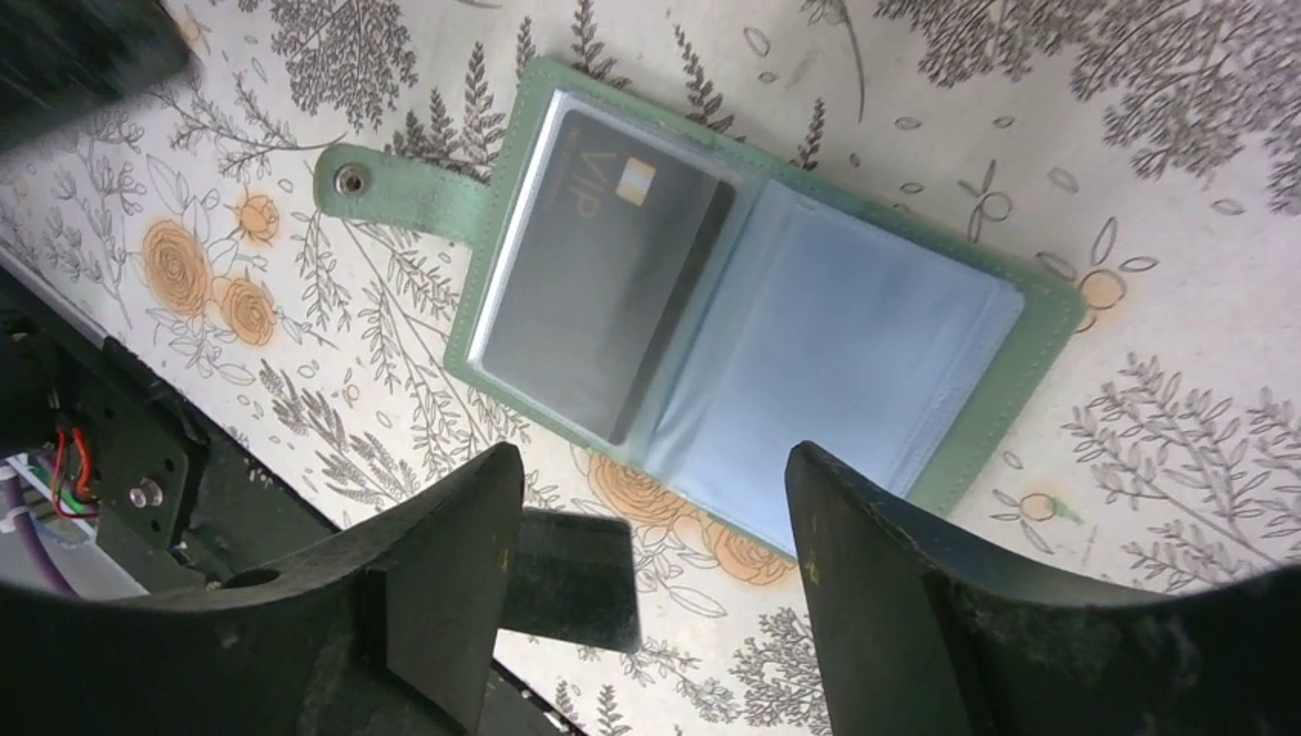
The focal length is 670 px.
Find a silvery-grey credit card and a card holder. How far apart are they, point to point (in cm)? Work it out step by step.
Silvery-grey credit card: at (629, 207), depth: about 18.4 cm
Card holder: at (629, 279), depth: about 18.9 cm
Offset across the image: about 1.9 cm
Depth offset = 18.9 - 18.4 = 0.5 cm
Distance = sqrt(offset across the image^2 + depth offset^2) = sqrt(1.9^2 + 0.5^2) = 2.0 cm
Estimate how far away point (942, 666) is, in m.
0.069
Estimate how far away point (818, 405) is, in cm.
17.9
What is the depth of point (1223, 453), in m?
0.157
